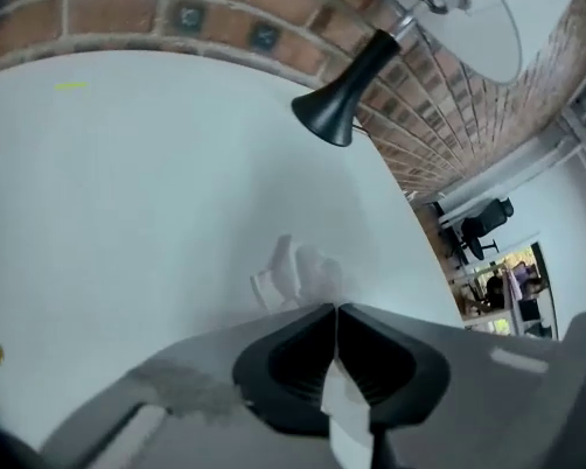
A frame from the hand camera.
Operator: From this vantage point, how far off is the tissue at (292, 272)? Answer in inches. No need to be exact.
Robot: 4 inches
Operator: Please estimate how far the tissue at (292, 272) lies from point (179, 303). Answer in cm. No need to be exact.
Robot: 6 centimeters
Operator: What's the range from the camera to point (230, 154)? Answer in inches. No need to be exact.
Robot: 5 inches
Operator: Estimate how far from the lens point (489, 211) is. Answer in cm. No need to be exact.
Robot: 147 centimeters
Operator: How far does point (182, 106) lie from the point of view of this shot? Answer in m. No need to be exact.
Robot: 0.12 meters
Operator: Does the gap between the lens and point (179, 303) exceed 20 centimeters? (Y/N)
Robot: N
